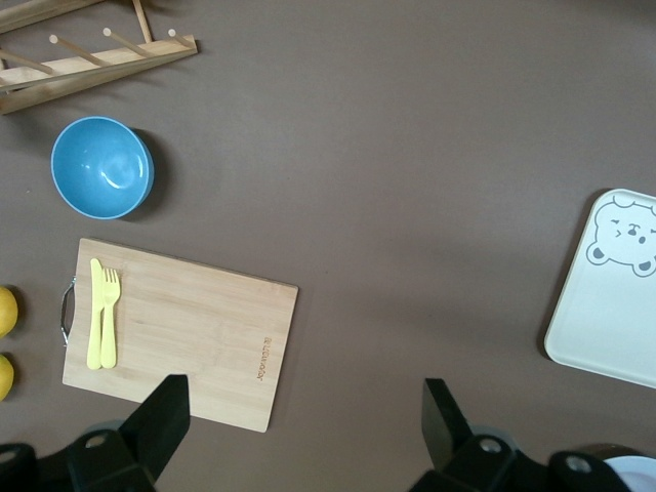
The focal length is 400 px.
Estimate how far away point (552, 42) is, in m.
0.532
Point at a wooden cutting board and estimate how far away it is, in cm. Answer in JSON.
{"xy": [208, 323], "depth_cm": 59.3}
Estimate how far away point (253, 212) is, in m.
0.580
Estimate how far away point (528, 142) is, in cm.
55.2
